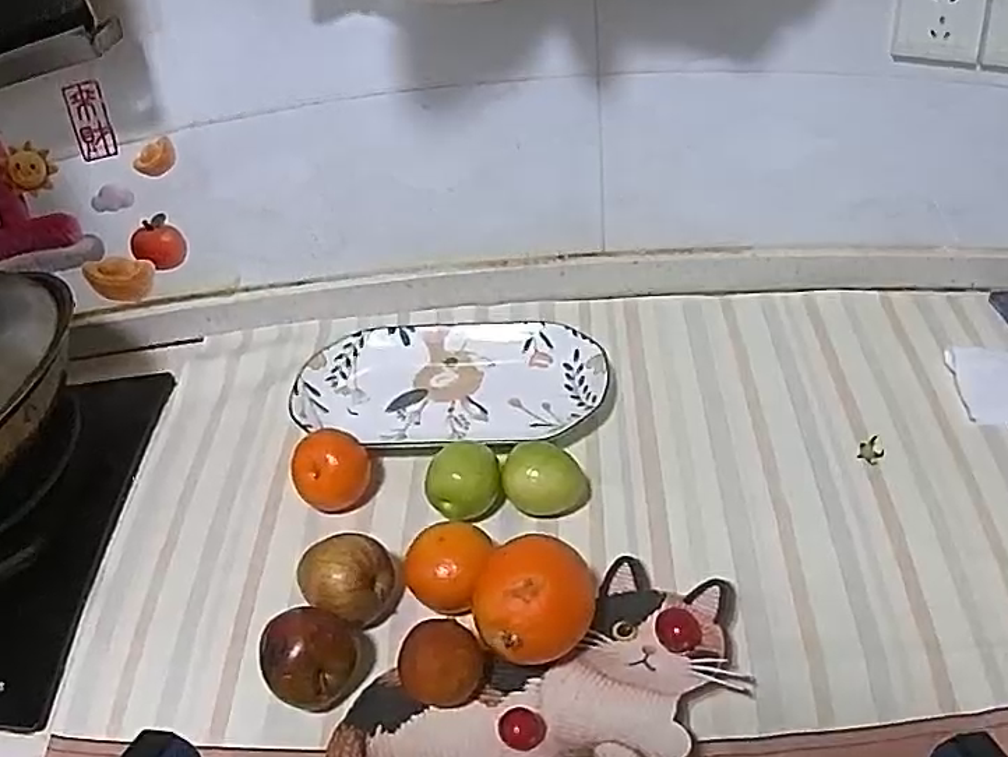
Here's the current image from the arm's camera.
For the empty oval patterned plate at [453, 383] to reach the brown pear, which vertical direction in the image does it need to move?
Answer: Down
I need the image direction: is the empty oval patterned plate at [453, 383] up or down from the dark red apple in this shot?
Answer: Up
The empty oval patterned plate at [453, 383] is the target. Does the dark red apple need to go farther from the camera or closer to it to reach it? Answer with one word.
Answer: Farther
Assess: is the dark red apple narrow enough for a finger spread of 3 cm? Yes or no?
Answer: No
Should the dark red apple be slid right or left to be centred horizontally, assuming the camera doesn't move?
Answer: Right
Assuming the camera doesn't move, which way should the brown pear be pushed sideways so it sits in the horizontal centre of the image?
Answer: Right
